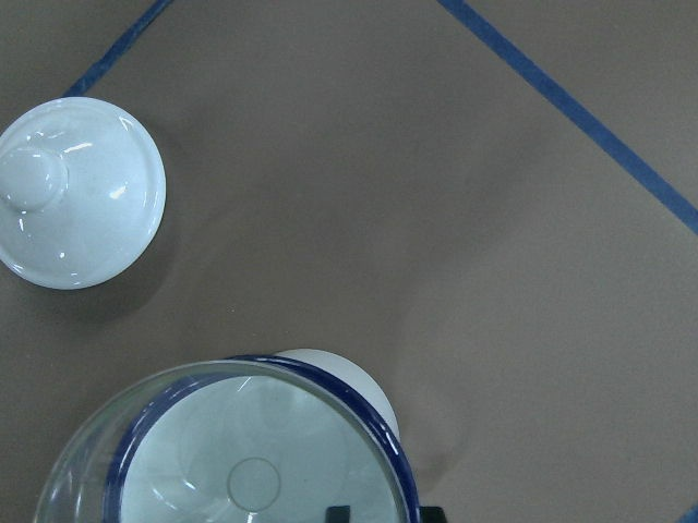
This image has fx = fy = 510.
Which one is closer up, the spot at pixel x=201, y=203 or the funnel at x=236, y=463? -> The funnel at x=236, y=463
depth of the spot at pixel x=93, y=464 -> 18.5 centimeters
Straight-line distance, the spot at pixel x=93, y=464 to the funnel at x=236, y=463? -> 5.1 centimeters
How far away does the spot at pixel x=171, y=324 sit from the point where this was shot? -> 28.0 centimeters
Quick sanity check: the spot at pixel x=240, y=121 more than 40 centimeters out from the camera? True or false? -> False
